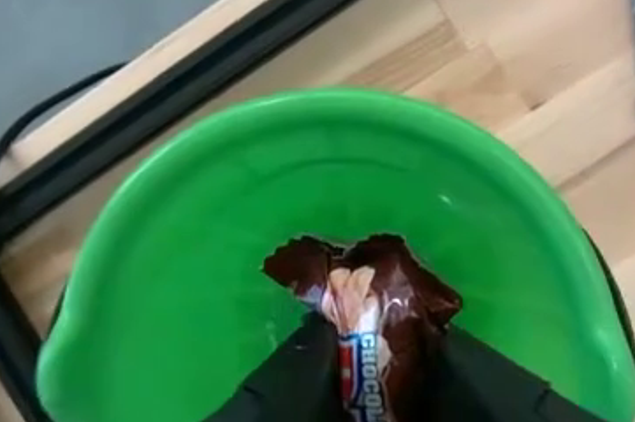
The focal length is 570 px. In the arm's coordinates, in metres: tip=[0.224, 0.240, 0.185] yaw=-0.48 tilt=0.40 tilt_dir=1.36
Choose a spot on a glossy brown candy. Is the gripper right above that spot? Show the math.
Glossy brown candy: pixel (364, 333)
Where the gripper would land: (379, 340)
Offset right in the picture: about -0.002 m
Offset up in the picture: about 0.004 m
Picture right, in the arm's axes = (cos(yaw), sin(yaw)) = (cos(-0.48), sin(-0.48)) = (0.887, -0.462)
Picture up, in the arm's axes = (-sin(yaw), cos(yaw)) = (0.462, 0.887)
Move = offset right * picture right + offset up * picture up = -0.002 * (0.887, -0.462) + 0.004 * (0.462, 0.887) = (0.000, 0.004) m
New position = tip + move = (0.224, 0.240) + (0.000, 0.004) = (0.224, 0.244) m
Length of the move = sqrt(0.000^2 + 0.004^2) = 0.004 m
Lined up (within 0.02 m)? 0.004 < 0.02, so yes
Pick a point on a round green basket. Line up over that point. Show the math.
Round green basket: pixel (182, 254)
Where the gripper would land: (379, 340)
Offset right in the picture: about -0.075 m
Offset up in the picture: about 0.018 m
Picture right, in the arm's axes = (cos(yaw), sin(yaw)) = (cos(-0.48), sin(-0.48)) = (0.887, -0.462)
Picture up, in the arm's axes = (-sin(yaw), cos(yaw)) = (0.462, 0.887)
Move = offset right * picture right + offset up * picture up = -0.075 * (0.887, -0.462) + 0.018 * (0.462, 0.887) = (-0.058, 0.051) m
New position = tip + move = (0.224, 0.240) + (-0.058, 0.051) = (0.166, 0.291) m
Length of the move = sqrt((-0.058)^2 + 0.051^2) = 0.077 m
Lined up before the move (within 0.02 m)? 0.077 >= 0.02, so no
